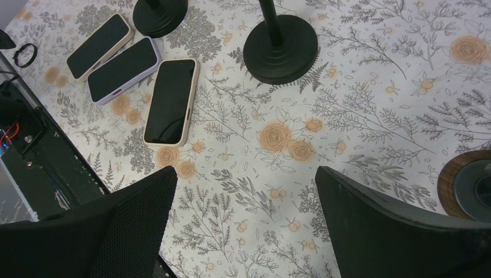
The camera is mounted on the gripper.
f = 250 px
Prompt: Left or right: where is the phone stand near x=159, y=14 relative to the jaws?
Response: left

Prompt: Looking down the gripper's axis, how far ahead of the tips is the phone stand near x=159, y=14?
Response: 38.9 cm

